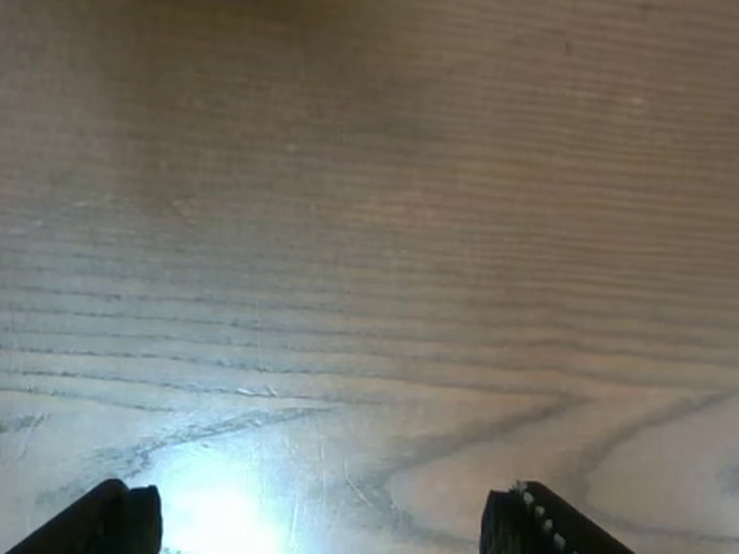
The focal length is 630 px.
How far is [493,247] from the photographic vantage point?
0.840 feet

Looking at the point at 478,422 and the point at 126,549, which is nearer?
the point at 126,549

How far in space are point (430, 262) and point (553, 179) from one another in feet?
0.202

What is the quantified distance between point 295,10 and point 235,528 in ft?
0.639

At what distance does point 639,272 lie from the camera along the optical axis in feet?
0.920

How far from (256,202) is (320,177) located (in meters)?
0.025

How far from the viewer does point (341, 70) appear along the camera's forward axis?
22.6 centimetres

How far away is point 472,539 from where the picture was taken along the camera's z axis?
27.5 centimetres

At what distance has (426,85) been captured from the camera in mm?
237

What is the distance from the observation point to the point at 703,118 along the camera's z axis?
0.912ft

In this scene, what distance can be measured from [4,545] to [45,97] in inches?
6.27

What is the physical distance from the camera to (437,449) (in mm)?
263

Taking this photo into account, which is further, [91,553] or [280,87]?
[280,87]

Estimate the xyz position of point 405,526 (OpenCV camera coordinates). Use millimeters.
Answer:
(15, 106, 264)

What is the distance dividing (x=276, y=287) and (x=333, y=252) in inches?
0.99

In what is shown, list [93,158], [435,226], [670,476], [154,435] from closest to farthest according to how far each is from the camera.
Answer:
[93,158], [154,435], [435,226], [670,476]

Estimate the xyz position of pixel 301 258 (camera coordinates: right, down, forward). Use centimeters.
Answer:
(-2.6, -0.7, 23.2)

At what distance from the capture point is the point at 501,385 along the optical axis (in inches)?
10.53

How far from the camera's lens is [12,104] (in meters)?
0.194

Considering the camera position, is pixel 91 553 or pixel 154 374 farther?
pixel 154 374

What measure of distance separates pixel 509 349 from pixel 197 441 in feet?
0.433

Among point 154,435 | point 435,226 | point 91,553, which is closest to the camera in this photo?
point 91,553

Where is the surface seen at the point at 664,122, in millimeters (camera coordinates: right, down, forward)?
(123, -65, 272)
